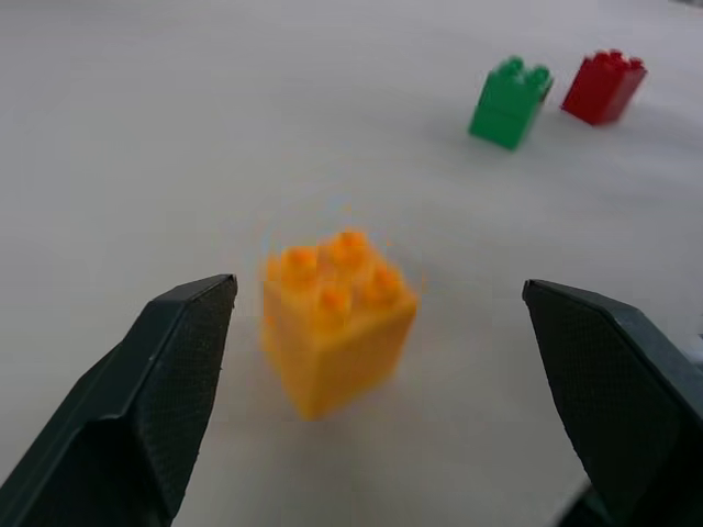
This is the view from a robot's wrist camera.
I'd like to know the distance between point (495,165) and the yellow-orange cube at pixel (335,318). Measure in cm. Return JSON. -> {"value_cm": 17}
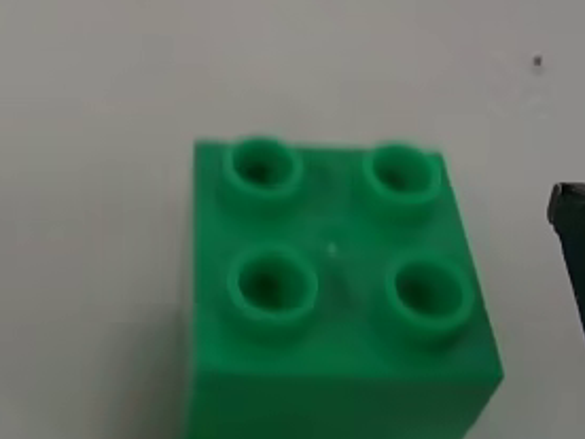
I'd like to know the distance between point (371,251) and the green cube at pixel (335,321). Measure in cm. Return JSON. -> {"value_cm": 1}
